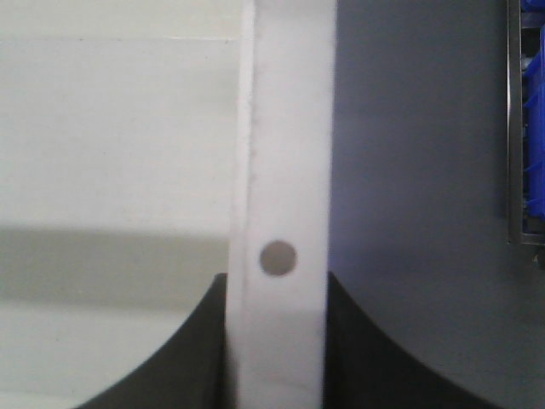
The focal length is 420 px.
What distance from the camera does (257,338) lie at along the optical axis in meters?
0.075

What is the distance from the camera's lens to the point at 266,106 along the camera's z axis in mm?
84

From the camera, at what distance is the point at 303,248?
78mm

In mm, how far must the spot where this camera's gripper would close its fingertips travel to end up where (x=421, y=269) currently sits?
942

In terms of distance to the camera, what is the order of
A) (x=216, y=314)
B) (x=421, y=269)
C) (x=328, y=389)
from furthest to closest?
(x=421, y=269) > (x=216, y=314) > (x=328, y=389)

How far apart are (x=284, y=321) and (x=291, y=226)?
17 millimetres

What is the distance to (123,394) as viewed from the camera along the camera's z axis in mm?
65

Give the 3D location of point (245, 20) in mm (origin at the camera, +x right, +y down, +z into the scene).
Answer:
(-5, -34, 85)

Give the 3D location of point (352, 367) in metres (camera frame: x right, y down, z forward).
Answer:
(0.014, 0.031, 0.075)

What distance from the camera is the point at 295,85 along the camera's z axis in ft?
0.276

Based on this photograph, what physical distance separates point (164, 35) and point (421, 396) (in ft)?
2.081

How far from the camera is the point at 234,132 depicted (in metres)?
0.481

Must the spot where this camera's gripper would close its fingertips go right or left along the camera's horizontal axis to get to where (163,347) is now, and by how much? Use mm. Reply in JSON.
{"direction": "left", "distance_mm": 21}

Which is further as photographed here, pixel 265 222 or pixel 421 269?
pixel 421 269

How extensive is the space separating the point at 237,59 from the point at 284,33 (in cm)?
64.6

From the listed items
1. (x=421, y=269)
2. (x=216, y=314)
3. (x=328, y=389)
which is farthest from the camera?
(x=421, y=269)

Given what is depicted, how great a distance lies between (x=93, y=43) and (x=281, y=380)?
0.543 meters

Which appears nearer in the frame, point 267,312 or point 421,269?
point 267,312

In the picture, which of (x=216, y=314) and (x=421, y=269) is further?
(x=421, y=269)

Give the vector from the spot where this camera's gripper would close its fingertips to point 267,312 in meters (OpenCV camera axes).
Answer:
(-0.001, -0.008, -0.045)

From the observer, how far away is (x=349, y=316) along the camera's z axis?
90mm

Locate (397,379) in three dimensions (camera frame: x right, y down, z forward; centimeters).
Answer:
(2.1, 3.1, 7.1)

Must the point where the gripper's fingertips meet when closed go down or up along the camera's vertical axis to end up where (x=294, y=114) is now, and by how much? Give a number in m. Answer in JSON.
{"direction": "up", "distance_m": 0.045}

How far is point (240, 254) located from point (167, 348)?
0.023 meters

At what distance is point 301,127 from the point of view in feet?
0.273

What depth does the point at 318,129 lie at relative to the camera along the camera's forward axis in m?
0.083

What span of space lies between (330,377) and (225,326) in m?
0.024
